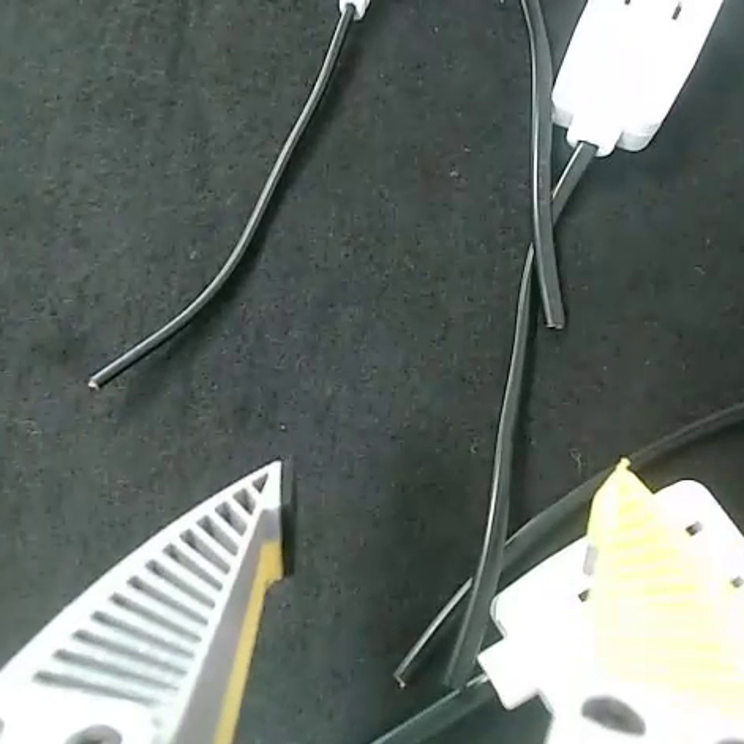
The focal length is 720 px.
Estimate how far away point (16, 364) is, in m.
0.182
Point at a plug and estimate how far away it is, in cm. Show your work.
Pixel: (634, 48)
Edge pixels: (572, 39), (682, 88)
Size in the image = √((682 - 572)² + (88 - 39)²) = 120 px
Actual size ≈ 3.0 cm
Depth = focal length × actual size / size in the image = 720 × 3.0 / 120 = 18.0 cm
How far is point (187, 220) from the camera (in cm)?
19.2
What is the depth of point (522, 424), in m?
0.169
